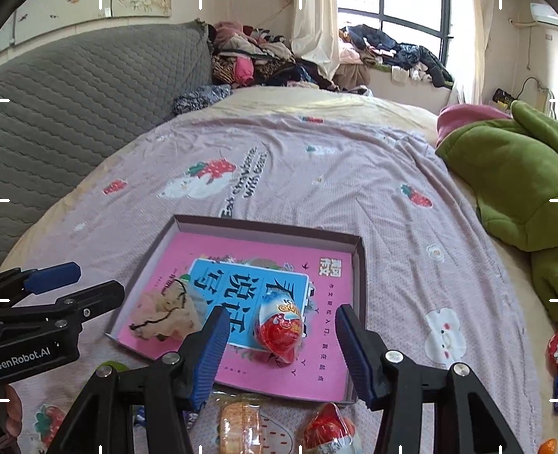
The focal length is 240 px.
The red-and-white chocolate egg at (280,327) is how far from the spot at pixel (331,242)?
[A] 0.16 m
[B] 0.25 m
A
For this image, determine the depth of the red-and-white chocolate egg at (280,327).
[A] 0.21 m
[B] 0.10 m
A
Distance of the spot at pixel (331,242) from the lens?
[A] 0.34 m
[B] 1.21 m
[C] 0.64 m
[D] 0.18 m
A
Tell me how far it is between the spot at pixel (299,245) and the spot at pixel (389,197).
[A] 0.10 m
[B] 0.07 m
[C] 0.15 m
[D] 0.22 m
D
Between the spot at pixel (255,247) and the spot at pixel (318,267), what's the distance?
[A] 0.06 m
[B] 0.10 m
B
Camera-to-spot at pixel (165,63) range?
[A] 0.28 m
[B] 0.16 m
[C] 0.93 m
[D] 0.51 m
C
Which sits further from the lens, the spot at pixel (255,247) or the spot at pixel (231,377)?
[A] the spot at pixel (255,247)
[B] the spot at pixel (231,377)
A
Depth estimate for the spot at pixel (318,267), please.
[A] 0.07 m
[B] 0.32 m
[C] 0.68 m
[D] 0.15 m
B
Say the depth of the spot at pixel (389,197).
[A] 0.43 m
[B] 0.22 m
A
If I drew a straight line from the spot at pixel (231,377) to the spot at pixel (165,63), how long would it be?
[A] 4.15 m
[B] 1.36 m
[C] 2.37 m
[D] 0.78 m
B
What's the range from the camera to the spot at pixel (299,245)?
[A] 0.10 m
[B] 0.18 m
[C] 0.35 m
C
